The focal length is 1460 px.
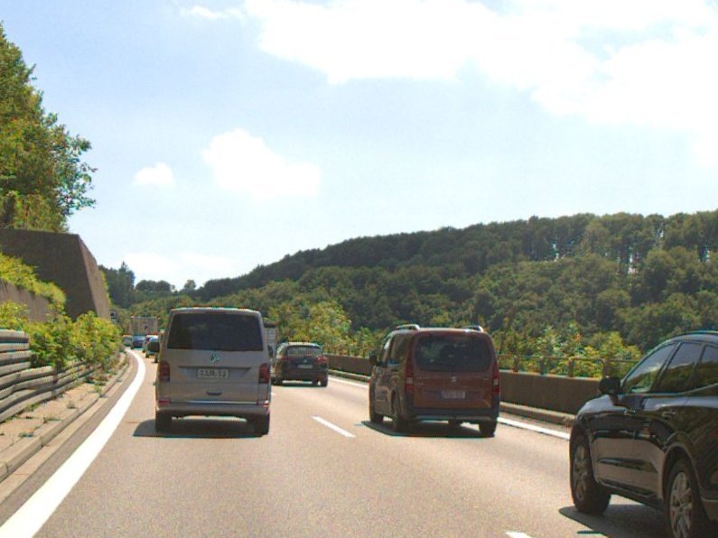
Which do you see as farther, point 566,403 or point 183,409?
point 566,403

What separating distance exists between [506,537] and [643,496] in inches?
56.4

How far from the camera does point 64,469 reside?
1631cm

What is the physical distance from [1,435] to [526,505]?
340 inches

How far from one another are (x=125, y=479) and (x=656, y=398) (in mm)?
6045

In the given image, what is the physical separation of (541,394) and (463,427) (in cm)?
679

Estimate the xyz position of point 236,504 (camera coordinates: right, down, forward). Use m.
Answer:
(-1.13, 2.06, 13.34)

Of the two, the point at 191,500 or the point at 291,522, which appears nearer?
the point at 291,522

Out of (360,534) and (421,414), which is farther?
(421,414)

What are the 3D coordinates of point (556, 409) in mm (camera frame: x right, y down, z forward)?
(4170, 2841, 31115)

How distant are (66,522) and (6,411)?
1049 centimetres

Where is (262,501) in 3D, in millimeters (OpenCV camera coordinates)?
(-915, 2092, 13669)

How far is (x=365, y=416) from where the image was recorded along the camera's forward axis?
97.4ft

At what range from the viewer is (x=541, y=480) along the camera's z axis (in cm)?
1672

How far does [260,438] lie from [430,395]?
371 centimetres

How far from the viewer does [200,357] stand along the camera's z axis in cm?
2236

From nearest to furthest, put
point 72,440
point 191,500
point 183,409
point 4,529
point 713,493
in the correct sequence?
1. point 713,493
2. point 4,529
3. point 191,500
4. point 72,440
5. point 183,409

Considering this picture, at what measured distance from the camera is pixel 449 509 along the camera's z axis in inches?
526

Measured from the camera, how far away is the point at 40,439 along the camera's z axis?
62.5ft

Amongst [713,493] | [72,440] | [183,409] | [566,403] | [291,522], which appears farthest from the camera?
[566,403]

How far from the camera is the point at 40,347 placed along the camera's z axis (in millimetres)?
30160

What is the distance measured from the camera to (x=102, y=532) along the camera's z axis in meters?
11.2

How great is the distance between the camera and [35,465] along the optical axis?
16860 millimetres
